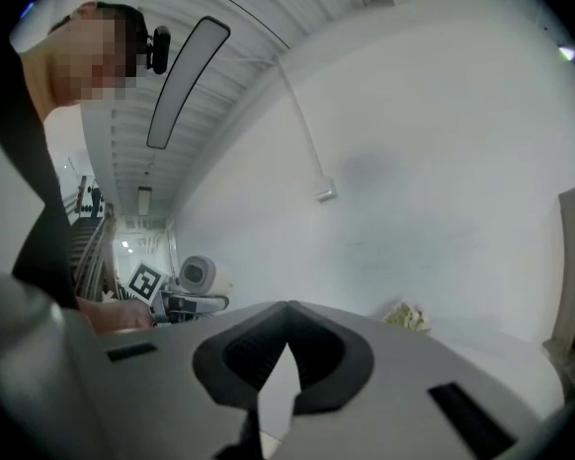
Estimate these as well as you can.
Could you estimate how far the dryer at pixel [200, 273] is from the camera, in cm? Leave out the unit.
24.5
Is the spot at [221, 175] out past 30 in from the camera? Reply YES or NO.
YES.
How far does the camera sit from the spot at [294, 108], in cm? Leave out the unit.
75.6
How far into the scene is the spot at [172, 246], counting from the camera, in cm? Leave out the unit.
293.0
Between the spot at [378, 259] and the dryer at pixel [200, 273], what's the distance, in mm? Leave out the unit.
592
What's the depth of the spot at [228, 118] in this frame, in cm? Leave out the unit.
126.6
